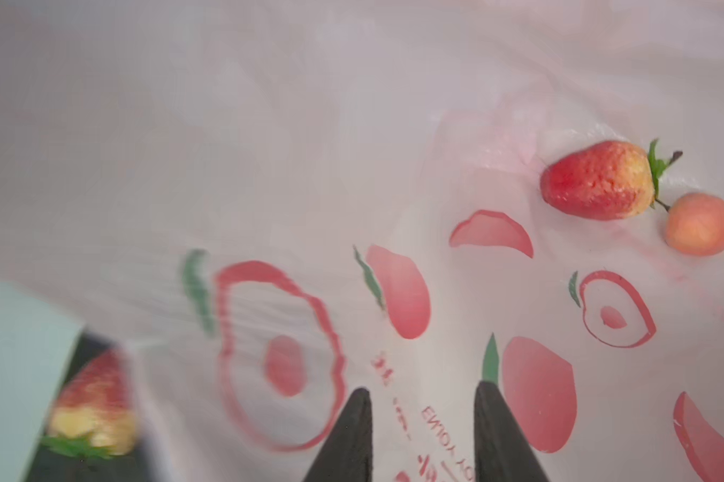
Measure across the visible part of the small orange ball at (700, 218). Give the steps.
Real span ≈ 4.3 cm
Endpoints: (693, 256), (706, 194)
Span in pixels = √((706 - 693)² + (256 - 194)²) = 63 px
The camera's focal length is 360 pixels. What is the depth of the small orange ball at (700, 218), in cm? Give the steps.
Distance = focal length · real span / span in pixels = 360 · 4.3 / 63 = 24.6 cm
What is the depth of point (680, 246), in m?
0.253
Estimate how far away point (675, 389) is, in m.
0.216
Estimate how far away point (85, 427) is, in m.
0.260
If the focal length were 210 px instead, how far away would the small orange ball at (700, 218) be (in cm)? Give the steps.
Distance = focal length · real span / span in pixels = 210 · 4.3 / 63 = 14.3 cm
